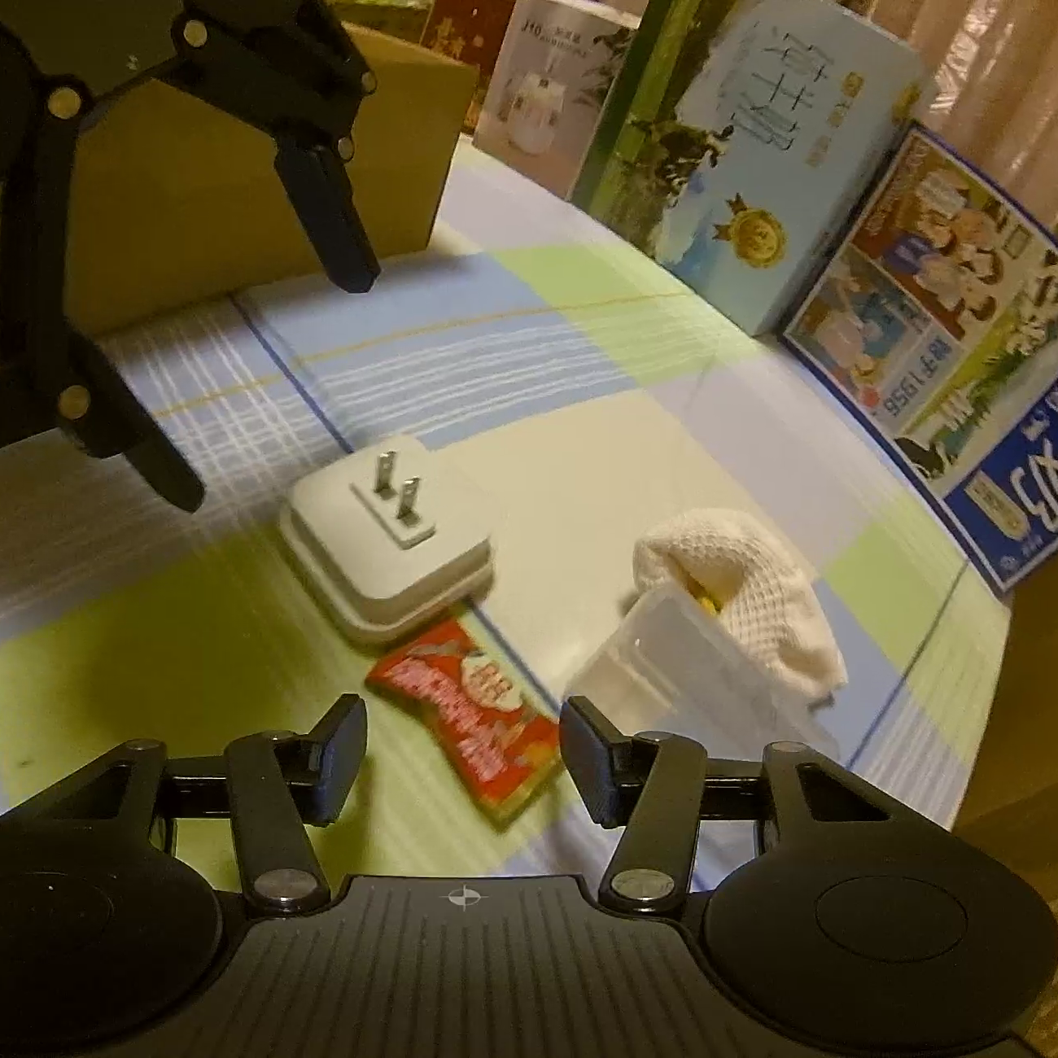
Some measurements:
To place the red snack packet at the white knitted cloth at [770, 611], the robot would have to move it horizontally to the right in the image.
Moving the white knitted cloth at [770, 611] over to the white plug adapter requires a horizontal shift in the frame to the left.
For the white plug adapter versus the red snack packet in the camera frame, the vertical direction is up.
